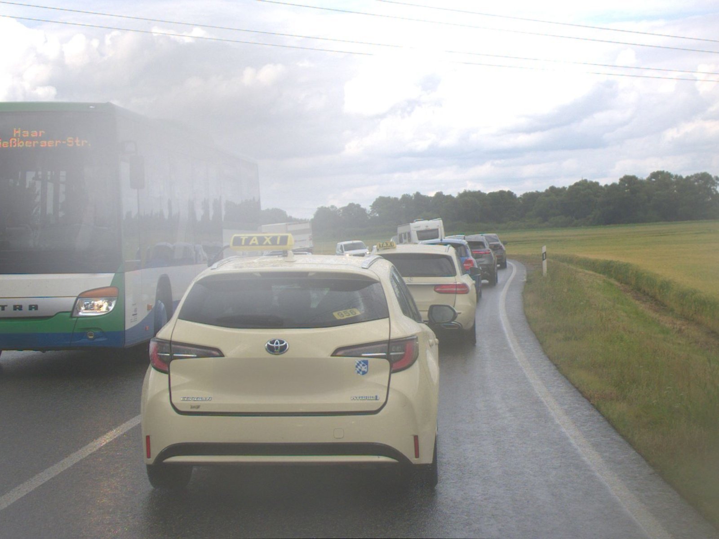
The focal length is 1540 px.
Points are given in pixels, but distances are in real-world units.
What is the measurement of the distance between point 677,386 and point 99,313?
6.70m

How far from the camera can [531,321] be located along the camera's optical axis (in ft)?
91.8

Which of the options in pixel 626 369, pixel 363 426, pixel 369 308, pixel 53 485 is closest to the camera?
pixel 363 426

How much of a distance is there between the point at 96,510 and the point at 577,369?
34.7 feet

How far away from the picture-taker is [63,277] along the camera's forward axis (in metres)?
17.7

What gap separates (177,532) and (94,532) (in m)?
0.52

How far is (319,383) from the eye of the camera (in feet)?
27.2

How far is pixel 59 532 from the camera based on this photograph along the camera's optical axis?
822 cm

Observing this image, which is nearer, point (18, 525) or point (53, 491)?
point (18, 525)

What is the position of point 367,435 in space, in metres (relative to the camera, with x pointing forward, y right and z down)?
(8.20, 0.04, 0.88)

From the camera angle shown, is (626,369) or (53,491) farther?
(626,369)

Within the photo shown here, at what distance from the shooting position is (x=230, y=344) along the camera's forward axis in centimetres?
834

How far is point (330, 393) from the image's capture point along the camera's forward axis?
27.1 feet

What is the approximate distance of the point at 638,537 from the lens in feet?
26.4

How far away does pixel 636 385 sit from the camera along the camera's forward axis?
1612 cm

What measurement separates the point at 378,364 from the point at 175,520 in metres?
1.41

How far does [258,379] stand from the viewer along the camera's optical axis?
834 cm

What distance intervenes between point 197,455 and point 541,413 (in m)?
6.11

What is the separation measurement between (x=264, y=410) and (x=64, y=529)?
124cm

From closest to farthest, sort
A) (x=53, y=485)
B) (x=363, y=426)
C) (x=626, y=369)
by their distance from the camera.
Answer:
(x=363, y=426) → (x=53, y=485) → (x=626, y=369)

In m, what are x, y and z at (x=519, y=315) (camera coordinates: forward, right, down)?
(29.86, 3.11, 0.90)

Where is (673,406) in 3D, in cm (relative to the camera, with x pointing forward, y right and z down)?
(1357, 277, 120)

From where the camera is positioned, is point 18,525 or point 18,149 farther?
point 18,149
